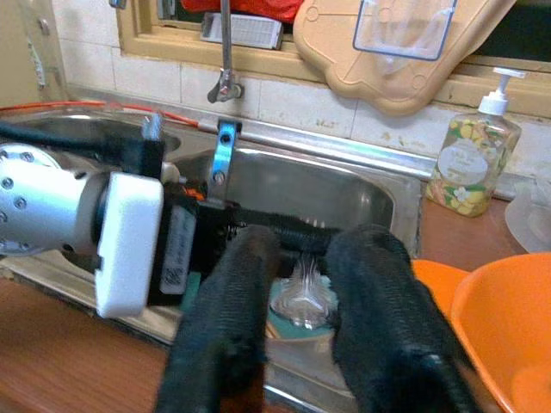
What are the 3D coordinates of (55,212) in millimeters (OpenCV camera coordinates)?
(-108, 5, 169)

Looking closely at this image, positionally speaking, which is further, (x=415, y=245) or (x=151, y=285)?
(x=415, y=245)

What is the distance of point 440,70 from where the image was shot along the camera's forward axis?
0.527 m

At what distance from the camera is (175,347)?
0.063 m

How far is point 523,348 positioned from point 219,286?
267 millimetres

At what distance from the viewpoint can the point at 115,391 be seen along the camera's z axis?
0.693ft

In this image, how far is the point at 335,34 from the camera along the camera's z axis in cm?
57.7

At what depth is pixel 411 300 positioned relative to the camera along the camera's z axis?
0.216ft

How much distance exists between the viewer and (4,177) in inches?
6.53

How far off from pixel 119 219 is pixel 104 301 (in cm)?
2.7

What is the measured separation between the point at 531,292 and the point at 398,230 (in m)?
0.169

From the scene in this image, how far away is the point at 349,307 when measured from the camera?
0.260ft

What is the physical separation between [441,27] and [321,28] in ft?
0.629

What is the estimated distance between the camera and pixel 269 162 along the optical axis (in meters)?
0.613

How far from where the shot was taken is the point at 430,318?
2.47 inches

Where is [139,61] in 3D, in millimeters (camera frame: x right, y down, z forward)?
(-311, -324, 785)

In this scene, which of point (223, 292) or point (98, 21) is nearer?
point (223, 292)

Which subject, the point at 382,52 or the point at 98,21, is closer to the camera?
the point at 382,52

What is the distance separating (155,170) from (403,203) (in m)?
0.400

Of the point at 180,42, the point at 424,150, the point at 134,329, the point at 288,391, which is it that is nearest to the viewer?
the point at 288,391

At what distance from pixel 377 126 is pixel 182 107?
16.52 inches

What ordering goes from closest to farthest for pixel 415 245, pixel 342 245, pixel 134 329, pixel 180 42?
pixel 342 245, pixel 134 329, pixel 415 245, pixel 180 42

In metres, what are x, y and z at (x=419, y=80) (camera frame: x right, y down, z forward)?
(0.227, -0.193, 0.540)
